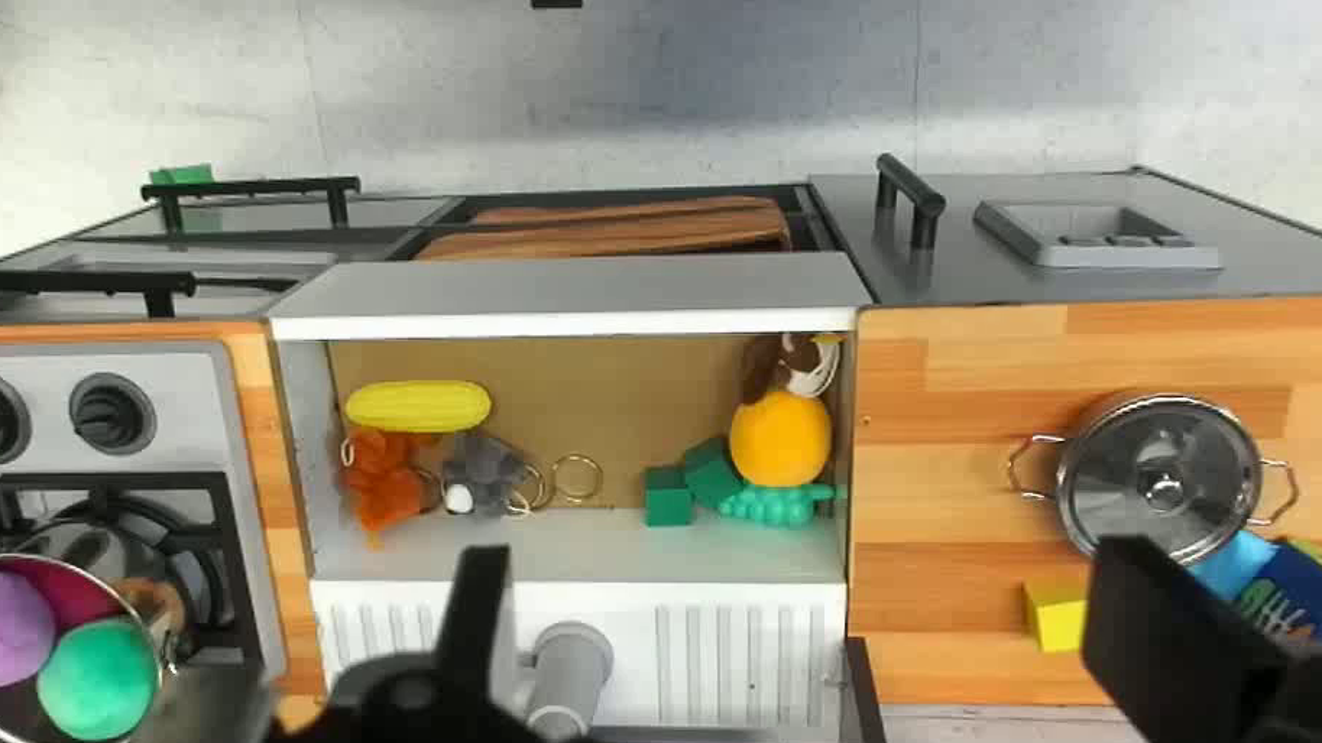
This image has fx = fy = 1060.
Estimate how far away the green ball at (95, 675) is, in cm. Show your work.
Physical size ≈ 6.0 cm
Endpoints: (79, 626), (115, 736)
Size in pixels = √((115 − 79)² + (736 − 626)²) = 116 px
Distance from the camera = focal length × physical size / size in pixels = 1060 × 6.0 / 116 = 54.8 cm
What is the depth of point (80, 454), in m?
0.589
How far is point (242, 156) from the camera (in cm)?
104.8
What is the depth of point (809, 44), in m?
0.978
